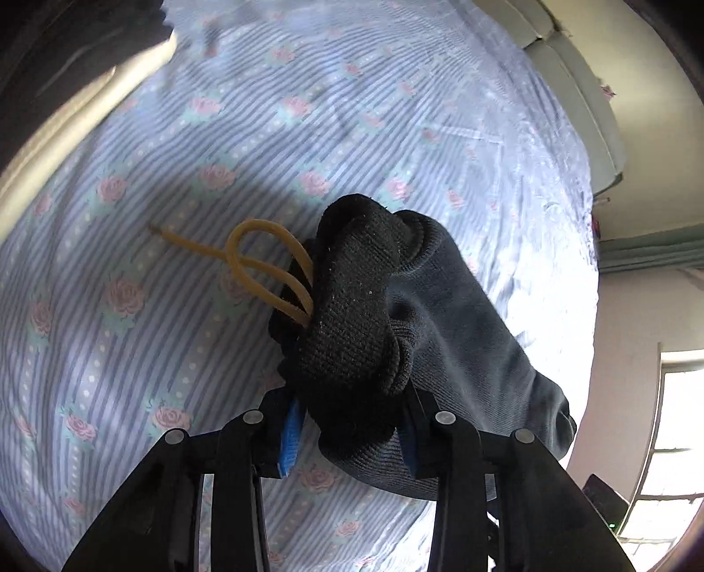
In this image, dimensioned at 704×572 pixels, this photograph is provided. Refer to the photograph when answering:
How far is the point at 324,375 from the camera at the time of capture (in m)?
0.091

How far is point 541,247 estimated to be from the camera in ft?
1.154

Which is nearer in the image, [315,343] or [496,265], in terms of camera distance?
[315,343]

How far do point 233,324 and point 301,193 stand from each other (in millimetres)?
92

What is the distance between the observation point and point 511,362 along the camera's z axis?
0.254 meters

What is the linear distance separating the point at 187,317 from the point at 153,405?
0.055m

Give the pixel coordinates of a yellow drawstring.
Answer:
(260,260)

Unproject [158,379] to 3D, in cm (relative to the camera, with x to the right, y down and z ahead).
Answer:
(-10.3, 4.4, 11.4)

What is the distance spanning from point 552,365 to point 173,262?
21.13 inches

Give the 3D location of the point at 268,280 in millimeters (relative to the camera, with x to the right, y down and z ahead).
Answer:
(-45, -10, 146)

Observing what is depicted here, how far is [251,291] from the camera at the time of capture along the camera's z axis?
117 millimetres

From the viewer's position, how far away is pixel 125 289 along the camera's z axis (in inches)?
4.25

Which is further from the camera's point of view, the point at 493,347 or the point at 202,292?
the point at 493,347

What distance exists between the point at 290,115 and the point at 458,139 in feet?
0.648

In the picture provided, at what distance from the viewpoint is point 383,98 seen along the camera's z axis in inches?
8.02

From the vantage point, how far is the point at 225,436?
65 mm

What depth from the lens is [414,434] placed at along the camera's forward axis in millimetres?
76

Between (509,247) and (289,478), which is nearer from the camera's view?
(289,478)
